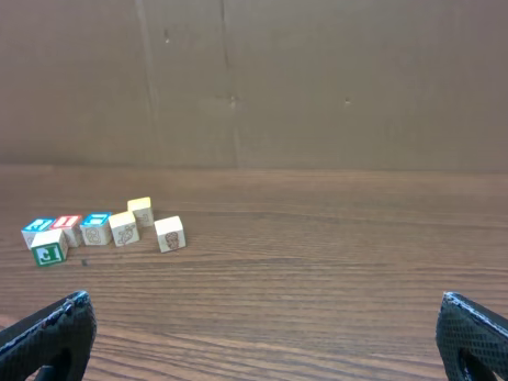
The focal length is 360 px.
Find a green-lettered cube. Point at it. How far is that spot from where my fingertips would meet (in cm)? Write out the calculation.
Where the fingertips would meet: pixel (262, 312), depth: about 9.5 cm
Green-lettered cube: pixel (48, 248), depth: about 41.5 cm
Forward = object depth - fingertip depth = 41.5 - 9.5 = 32.0 cm
Right of the fingertips: about -25.2 cm
Down from the fingertips: about 4.3 cm
Distance = sqrt(forward^2 + right^2 + down^2) = sqrt(32.0^2 + (-25.2)^2 + 4.3^2) = 41.0 cm
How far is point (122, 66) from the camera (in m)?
0.617
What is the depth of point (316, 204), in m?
0.520
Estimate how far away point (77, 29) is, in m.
0.603
